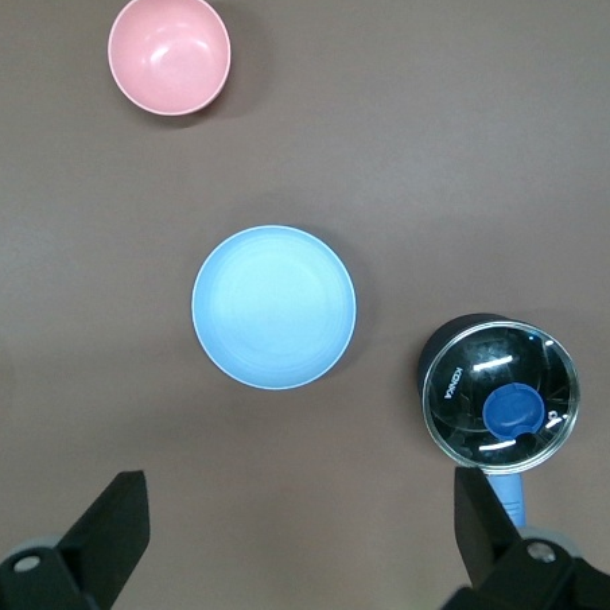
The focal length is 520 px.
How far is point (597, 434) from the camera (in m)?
0.652
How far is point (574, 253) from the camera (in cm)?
63.1
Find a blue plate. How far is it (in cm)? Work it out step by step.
Pixel: (274, 299)
Edges: (193, 307), (356, 307)
Apparent size = 356 − 193 = 163 px
Physical size ≈ 19.8 cm
Distance = focal length × physical size ÷ apparent size = 520 × 19.8 ÷ 163 = 63.2 cm
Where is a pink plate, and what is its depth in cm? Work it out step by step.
Pixel: (168, 45)
Edges: (108, 51), (229, 51)
Apparent size = 229 − 108 = 121 px
Physical size ≈ 13.7 cm
Distance = focal length × physical size ÷ apparent size = 520 × 13.7 ÷ 121 = 58.9 cm
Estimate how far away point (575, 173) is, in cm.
62.1
